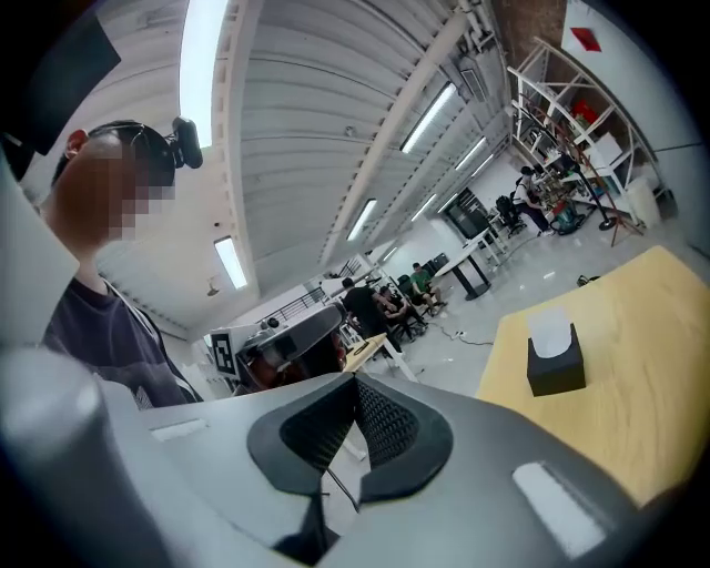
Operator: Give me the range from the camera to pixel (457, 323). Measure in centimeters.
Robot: 240.7 centimeters
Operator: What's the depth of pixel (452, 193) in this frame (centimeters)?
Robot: 442.4 centimeters
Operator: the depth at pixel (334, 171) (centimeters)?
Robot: 216.7 centimeters
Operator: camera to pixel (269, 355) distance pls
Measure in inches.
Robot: 6.8 inches
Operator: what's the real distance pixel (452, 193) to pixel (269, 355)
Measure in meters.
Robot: 6.027 meters
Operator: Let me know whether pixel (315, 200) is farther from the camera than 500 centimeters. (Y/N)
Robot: N
